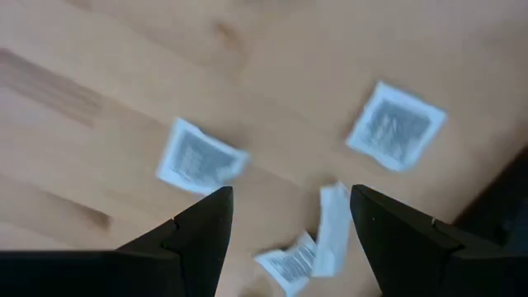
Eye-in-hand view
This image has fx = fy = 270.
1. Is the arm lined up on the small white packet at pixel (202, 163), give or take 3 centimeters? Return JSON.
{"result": false}
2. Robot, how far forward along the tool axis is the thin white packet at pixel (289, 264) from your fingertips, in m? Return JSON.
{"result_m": 0.093}
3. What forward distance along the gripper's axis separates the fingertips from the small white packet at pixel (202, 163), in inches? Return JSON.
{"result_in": 3.2}
